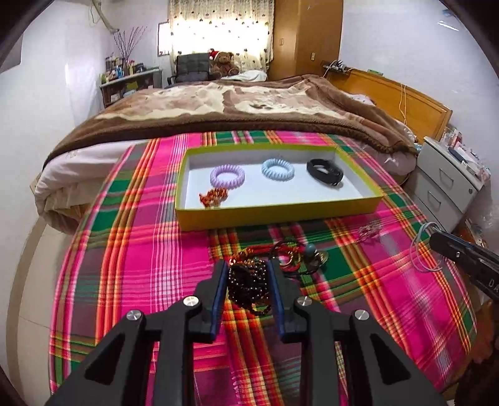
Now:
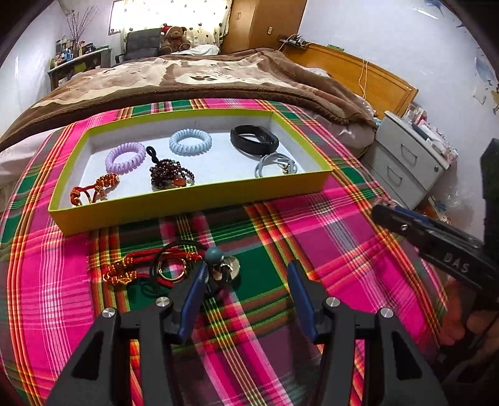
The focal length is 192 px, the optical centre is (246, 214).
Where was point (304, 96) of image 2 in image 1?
[354, 128]
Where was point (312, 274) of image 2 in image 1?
[370, 267]
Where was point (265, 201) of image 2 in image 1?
[338, 217]
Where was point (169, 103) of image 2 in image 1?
[247, 133]
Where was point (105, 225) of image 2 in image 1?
[223, 226]
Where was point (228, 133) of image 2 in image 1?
[304, 165]
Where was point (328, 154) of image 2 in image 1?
[378, 183]
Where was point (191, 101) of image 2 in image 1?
[265, 132]
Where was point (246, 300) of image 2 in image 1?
[331, 280]
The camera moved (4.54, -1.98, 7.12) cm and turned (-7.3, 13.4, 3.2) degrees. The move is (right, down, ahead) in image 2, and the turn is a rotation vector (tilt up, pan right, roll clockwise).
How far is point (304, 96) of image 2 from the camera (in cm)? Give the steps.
Match in image 1: (354, 128)
Lens distortion: too large to triangulate
Estimated depth: about 53.4 cm
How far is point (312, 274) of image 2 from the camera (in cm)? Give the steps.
Match in image 1: (370, 267)
Lens distortion: too large to triangulate
Estimated depth: about 14.4 cm
